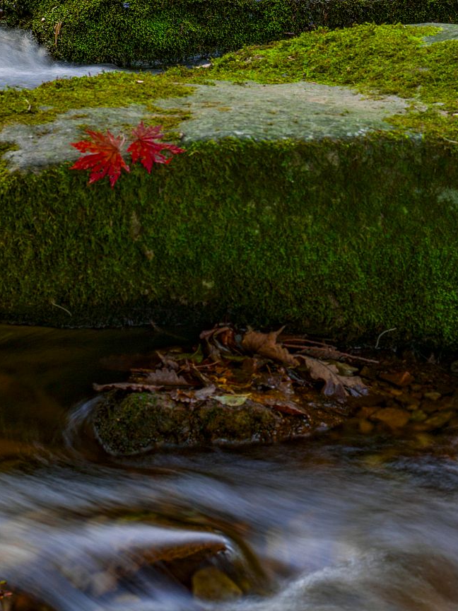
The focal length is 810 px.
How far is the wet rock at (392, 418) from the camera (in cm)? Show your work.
Endpoints: (377, 410), (407, 424)
Actual size: about 17.3 cm
Apparent size = sqrt((407 - 377)^2 + (424 - 410)^2) = 33 px
Depth = focal length * actual size / apparent size = 810 * 17.3 / 33 = 424.6 cm
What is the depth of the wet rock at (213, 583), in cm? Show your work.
Endpoints: (191, 589), (242, 589)
Actual size: about 19.5 cm
Apparent size = 242 - 191 = 51 px
Depth = focal length * actual size / apparent size = 810 * 19.5 / 51 = 309.7 cm
